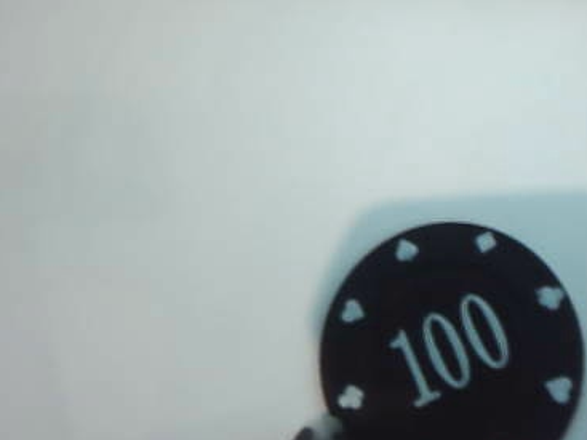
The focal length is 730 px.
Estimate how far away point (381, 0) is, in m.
0.13
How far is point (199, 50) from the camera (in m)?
0.14
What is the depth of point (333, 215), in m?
0.12
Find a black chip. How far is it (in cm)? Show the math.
Location: (453, 343)
Edge pixels: (342, 423), (567, 295)
Size in the image = √((567 - 342)² + (423 - 295)²) = 259 px
Physical size ≈ 3.7 cm
Distance from the camera = focal length · physical size / size in the image = 730 · 3.7 / 259 = 10.4 cm
